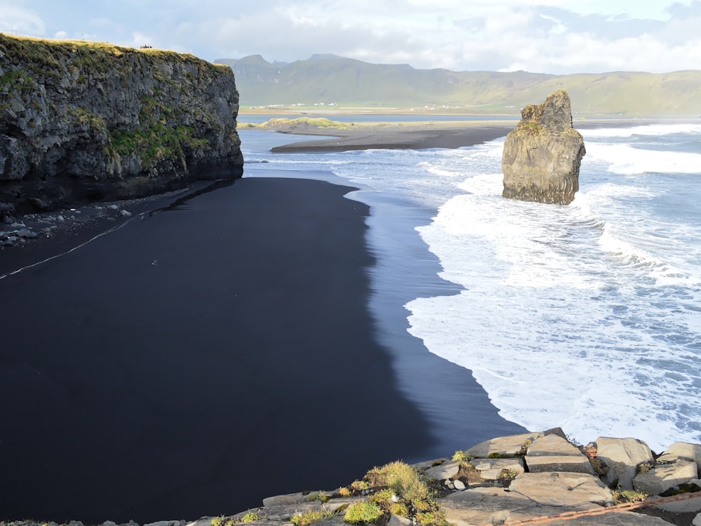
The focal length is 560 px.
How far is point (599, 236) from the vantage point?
23.0 metres

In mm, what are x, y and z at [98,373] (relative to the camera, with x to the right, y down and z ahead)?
(-4977, 2193, 11173)

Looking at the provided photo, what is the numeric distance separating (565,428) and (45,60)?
26269mm

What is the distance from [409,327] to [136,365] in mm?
6464

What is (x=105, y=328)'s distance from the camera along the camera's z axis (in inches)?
524

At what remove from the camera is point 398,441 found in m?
9.46

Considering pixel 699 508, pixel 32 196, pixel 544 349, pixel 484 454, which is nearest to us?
pixel 699 508

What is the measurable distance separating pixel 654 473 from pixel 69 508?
755 cm

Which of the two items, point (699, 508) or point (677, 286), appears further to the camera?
point (677, 286)

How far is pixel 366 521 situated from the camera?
20.4 ft

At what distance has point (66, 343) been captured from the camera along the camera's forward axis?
12.5 metres

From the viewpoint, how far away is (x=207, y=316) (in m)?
14.2

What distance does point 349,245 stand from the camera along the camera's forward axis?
2154 cm

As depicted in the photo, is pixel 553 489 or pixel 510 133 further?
pixel 510 133

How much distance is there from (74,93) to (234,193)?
32.4ft

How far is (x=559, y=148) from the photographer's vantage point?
31.2m

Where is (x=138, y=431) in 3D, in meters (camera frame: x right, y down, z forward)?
(-3.50, 2.79, 9.34)

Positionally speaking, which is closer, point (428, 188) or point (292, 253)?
point (292, 253)

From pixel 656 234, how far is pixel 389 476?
2051cm

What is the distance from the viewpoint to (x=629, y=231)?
2336cm

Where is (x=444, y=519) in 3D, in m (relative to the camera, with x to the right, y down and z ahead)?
(1.02, 2.79, 6.06)

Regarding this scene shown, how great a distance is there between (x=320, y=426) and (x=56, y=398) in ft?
16.0

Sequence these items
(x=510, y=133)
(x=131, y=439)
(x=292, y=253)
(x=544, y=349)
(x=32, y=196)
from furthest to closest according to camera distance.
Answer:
1. (x=510, y=133)
2. (x=32, y=196)
3. (x=292, y=253)
4. (x=544, y=349)
5. (x=131, y=439)
